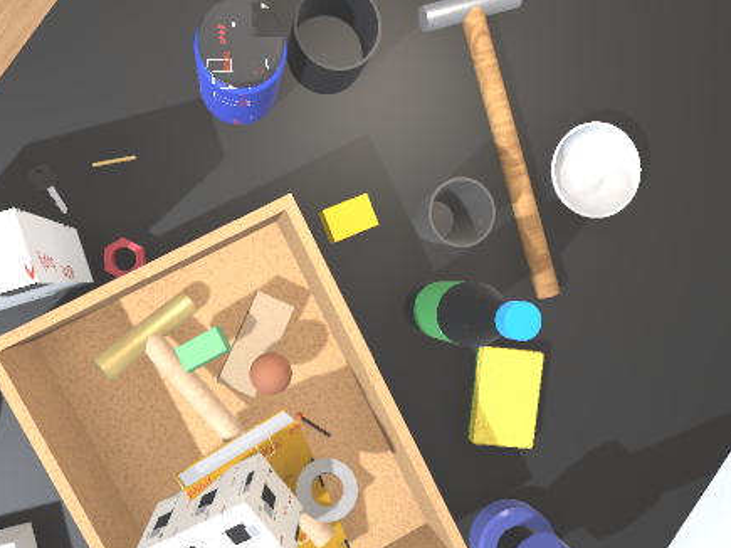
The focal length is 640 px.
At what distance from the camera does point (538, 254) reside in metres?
0.729

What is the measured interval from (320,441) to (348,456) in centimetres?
3.7

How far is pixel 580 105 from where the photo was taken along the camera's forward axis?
76.7 centimetres

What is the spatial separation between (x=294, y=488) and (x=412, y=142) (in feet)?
1.282

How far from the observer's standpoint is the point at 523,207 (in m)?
0.726

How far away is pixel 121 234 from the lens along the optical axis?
65.7 centimetres

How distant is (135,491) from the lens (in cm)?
65.4

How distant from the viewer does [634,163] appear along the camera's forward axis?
2.457 ft

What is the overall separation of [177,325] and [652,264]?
0.551 m

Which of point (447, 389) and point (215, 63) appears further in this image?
point (447, 389)

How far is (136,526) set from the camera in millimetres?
647

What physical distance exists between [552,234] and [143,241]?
45.6 centimetres

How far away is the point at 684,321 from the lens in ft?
2.603

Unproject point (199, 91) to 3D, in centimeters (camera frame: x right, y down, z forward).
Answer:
(-17.6, -19.2, 67.6)

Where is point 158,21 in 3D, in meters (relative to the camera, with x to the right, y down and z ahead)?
(-0.216, -0.263, 0.669)
